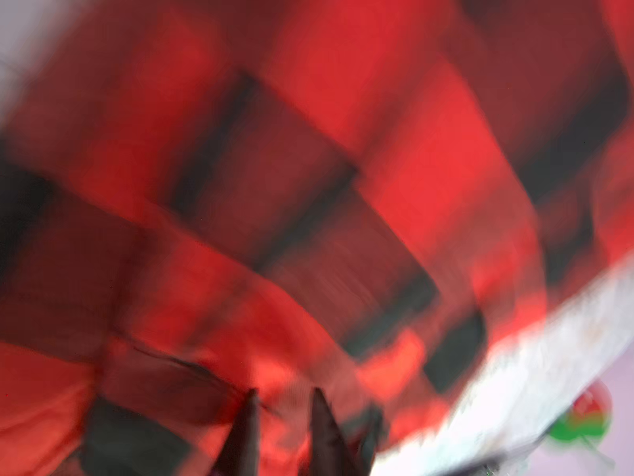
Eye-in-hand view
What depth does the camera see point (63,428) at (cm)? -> 7.7 cm.
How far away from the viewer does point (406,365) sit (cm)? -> 15.3 cm.
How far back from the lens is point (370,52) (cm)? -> 7.1 cm.
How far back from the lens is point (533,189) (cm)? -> 12.7 cm.
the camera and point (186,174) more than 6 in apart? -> Nope.
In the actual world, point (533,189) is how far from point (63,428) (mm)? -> 200 mm.
